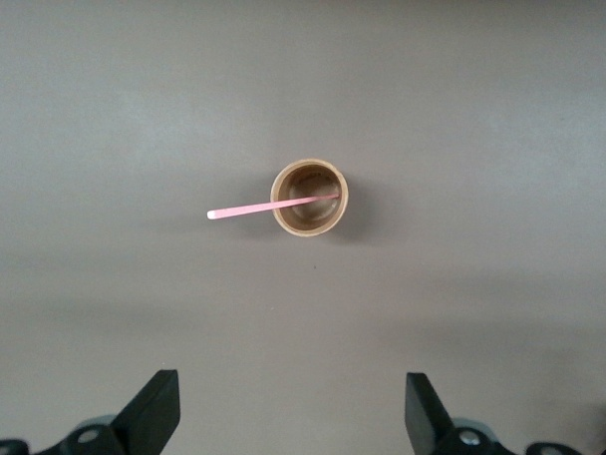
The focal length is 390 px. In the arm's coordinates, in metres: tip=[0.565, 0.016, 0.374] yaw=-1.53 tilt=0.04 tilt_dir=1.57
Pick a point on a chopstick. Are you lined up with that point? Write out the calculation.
Chopstick: at (269, 207)
Where the gripper would land: (323, 252)
Gap right in the image ≈ -0.050 m
Gap up in the image ≈ 0.068 m
Image right, in the arm's axes = (cos(yaw), sin(yaw)) = (cos(-1.53), sin(-1.53)) = (0.041, -0.999)
Image up, in the arm's axes = (-sin(yaw), cos(yaw)) = (0.999, 0.041)
Move = gap right × image right + gap up × image up = -0.050 × (0.041, -0.999) + 0.068 × (0.999, 0.041) = (0.066, 0.053) m
Goal = tip + move = (0.565, 0.016) + (0.066, 0.053) = (0.631, 0.069) m
Length of the move = √(0.066² + 0.053²) = 0.085 m
Lined up (within 0.02 m)? 0.085 ≥ 0.02, so no
